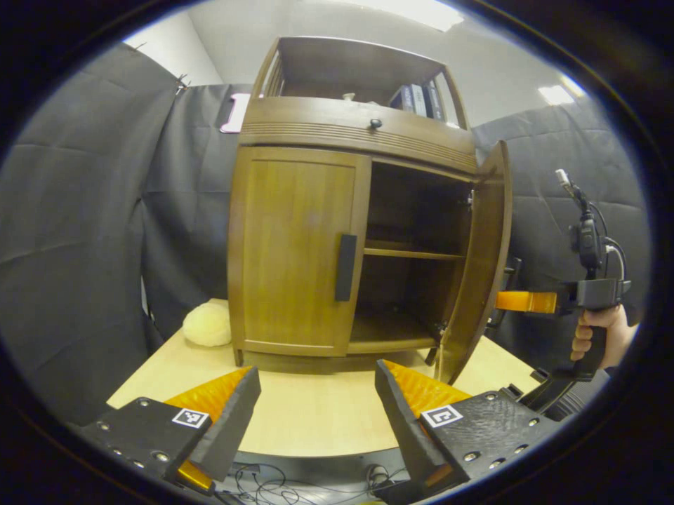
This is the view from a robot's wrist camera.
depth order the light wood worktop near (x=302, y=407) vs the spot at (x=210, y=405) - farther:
The light wood worktop near (x=302, y=407).
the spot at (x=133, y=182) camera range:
62.6 cm.
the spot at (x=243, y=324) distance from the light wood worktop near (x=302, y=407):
27.7 cm.
